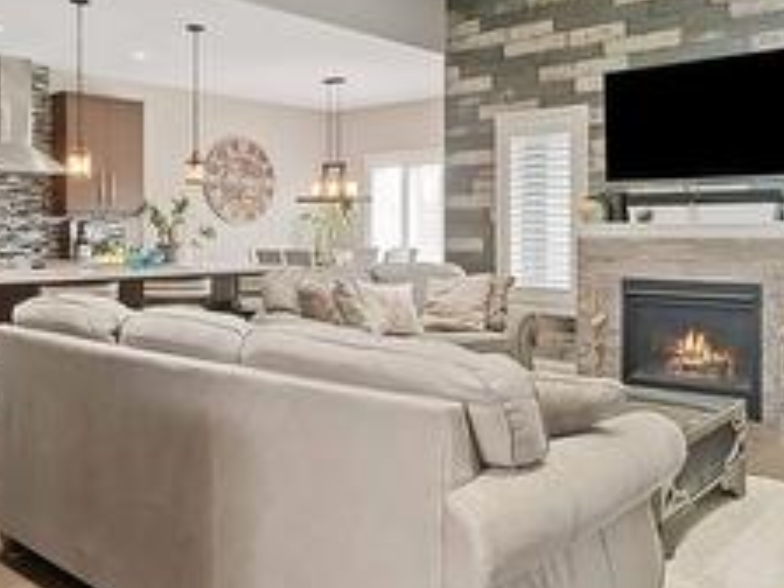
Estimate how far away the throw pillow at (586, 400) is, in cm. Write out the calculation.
Edge pixels: (538, 401), (626, 401)
True size ≈ 22.6 cm
Apparent size = 626 - 538 = 88 px
Focal length ≈ 800 px
Depth = focal length · true size / apparent size = 800 · 22.6 / 88 = 205.5 cm
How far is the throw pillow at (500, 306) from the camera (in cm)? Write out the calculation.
Edge pixels: (504, 275), (493, 331)
True size ≈ 38.6 cm
Apparent size = √((504 - 493)² + (331 - 275)²) = 57 px
Depth = focal length · true size / apparent size = 800 · 38.6 / 57 = 541.8 cm
